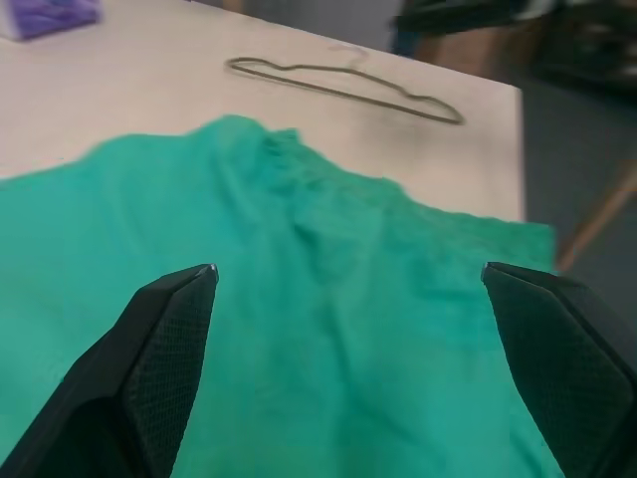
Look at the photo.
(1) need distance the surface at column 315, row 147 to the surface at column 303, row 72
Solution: About 17.8 centimeters, straight-line.
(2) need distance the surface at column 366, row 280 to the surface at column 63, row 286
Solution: About 16.1 centimeters, straight-line.
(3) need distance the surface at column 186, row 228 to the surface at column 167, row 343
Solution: About 18.0 centimeters, straight-line.
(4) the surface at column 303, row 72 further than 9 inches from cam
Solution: yep
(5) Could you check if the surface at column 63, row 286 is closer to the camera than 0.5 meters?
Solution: yep
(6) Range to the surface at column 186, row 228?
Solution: 24.1 centimeters, roughly.
